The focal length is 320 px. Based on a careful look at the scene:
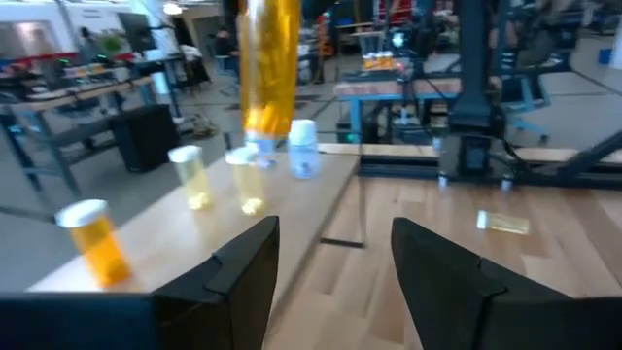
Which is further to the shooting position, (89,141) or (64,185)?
(89,141)

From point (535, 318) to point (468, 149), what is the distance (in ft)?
1.998

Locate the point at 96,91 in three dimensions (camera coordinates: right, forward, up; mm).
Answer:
(-2125, 3063, 842)

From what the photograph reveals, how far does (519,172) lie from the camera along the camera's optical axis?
1.881 feet

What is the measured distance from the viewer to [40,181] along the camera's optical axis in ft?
10.700

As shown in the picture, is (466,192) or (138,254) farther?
(466,192)

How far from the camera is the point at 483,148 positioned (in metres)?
0.581

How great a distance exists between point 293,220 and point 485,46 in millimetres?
451

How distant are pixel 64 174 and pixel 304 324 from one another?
3.409 metres

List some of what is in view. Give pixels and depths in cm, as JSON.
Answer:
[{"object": "orange bottle", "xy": [97, 242], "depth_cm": 22.8}]

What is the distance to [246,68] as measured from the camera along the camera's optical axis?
0.094 meters

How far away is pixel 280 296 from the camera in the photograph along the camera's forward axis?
0.211 meters

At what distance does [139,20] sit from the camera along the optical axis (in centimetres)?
362.0

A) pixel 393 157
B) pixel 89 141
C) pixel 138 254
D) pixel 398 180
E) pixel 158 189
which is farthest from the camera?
pixel 89 141

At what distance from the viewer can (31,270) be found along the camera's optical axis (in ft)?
6.320

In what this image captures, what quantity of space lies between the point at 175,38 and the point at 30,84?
82.44 inches

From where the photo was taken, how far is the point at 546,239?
0.441 m

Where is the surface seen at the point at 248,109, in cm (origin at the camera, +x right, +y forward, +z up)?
(-2.0, 10.0, 2.2)
